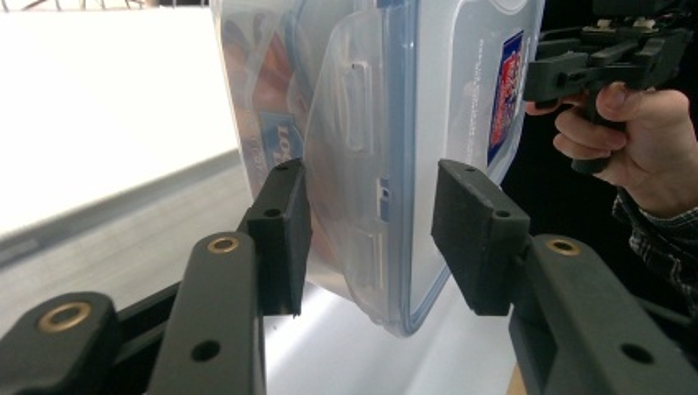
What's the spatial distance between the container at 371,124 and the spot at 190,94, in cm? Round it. 52 cm.
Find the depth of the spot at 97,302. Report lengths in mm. 61 mm.
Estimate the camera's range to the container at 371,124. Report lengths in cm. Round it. 10 cm.
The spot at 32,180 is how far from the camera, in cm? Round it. 35 cm.
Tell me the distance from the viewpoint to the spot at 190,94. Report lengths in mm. 538 mm.
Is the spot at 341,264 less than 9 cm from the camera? Nope.
